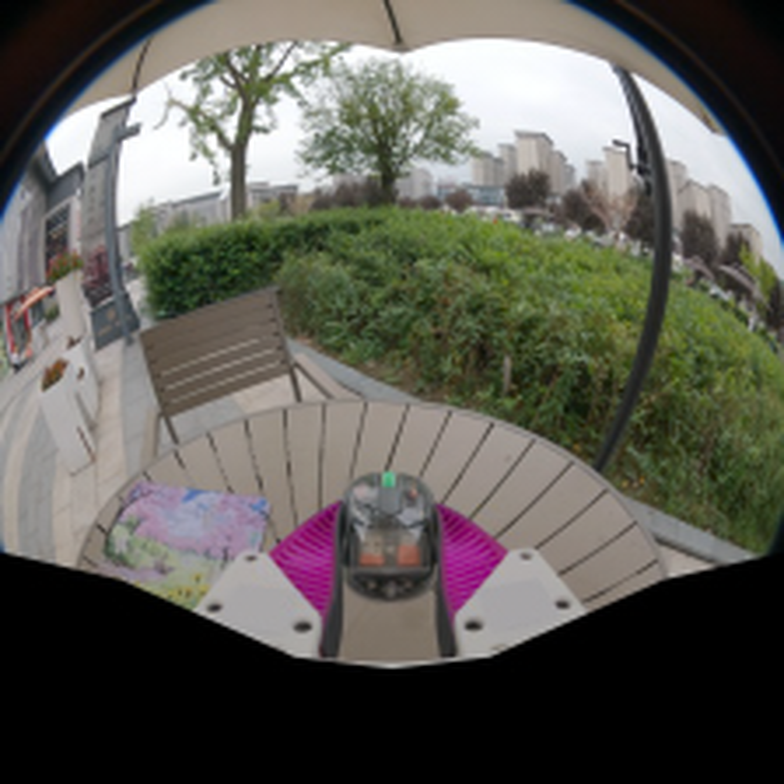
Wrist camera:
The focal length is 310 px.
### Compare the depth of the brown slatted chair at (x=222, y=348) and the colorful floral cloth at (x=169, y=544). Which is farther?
The brown slatted chair.

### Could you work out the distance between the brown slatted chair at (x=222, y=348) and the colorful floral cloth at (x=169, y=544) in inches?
About 28.9 in.

